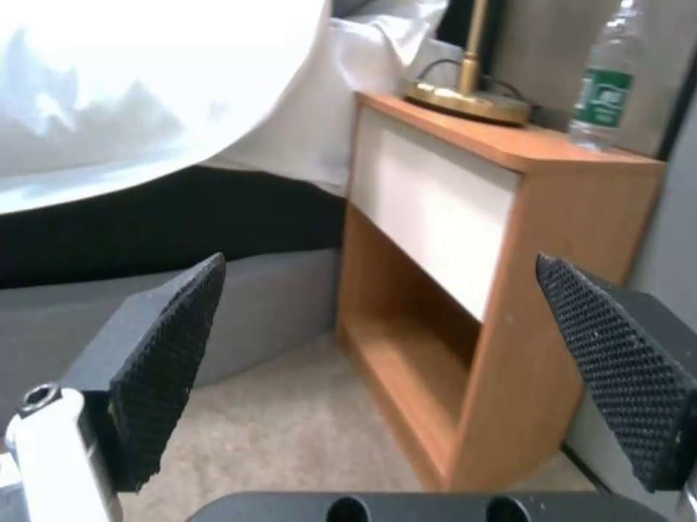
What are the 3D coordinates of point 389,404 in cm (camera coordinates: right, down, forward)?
(7.8, 20.8, 67.9)

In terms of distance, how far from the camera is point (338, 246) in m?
0.78

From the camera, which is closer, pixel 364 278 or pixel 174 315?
pixel 174 315

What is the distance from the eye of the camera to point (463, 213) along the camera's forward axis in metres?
0.47

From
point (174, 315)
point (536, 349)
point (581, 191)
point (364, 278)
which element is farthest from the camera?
point (364, 278)

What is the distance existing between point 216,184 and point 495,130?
44.4 cm

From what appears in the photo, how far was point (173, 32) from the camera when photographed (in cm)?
45.2

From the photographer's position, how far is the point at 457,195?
0.48 m

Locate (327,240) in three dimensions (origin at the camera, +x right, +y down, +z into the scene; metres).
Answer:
(-0.046, -0.032, 0.758)

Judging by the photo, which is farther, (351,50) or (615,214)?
(351,50)

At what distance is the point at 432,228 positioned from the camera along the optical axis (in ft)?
1.71

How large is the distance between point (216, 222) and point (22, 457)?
1.916 ft

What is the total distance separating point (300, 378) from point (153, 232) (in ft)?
1.17

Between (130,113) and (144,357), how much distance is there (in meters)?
0.47

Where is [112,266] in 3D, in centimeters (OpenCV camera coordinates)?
(-36.8, 0.7, 54.2)

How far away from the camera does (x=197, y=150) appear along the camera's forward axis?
486mm

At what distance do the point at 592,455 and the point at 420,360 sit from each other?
0.35 metres

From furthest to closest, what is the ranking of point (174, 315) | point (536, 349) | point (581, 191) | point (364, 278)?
point (364, 278) → point (536, 349) → point (581, 191) → point (174, 315)

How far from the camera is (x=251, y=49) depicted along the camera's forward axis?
1.624 ft

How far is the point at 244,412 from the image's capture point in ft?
2.13

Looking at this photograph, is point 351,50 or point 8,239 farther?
point 351,50

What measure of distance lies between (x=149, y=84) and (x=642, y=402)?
525 mm

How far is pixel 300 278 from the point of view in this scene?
0.74 metres
